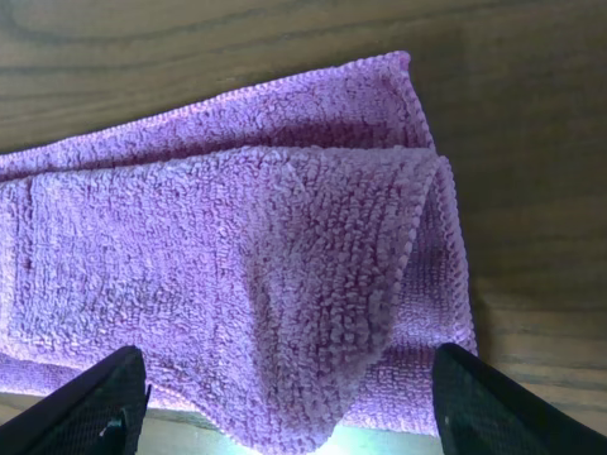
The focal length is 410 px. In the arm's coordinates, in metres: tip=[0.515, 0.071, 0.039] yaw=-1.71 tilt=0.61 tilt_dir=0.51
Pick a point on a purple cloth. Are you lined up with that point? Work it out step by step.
Purple cloth: pixel (226, 234)
Going straight down, the gripper lands at: (293, 368)
Error right in the picture ≈ -0.027 m
Error up in the picture ≈ 0.034 m
Picture right, in the arm's axes = (cos(yaw), sin(yaw)) = (cos(-1.71), sin(-1.71)) = (-0.139, -0.990)
Picture up, in the arm's axes = (-sin(yaw), cos(yaw)) = (0.990, -0.139)
Move = error right × picture right + error up × picture up = -0.027 × (-0.139, -0.990) + 0.034 × (0.990, -0.139) = (0.037, 0.022) m
Target = tip + move = (0.515, 0.071) + (0.037, 0.022) = (0.552, 0.093) m
Length of the move = √(0.037² + 0.022²) = 0.043 m
Lined up (within 0.02 m)? 0.043 ≥ 0.02, so no
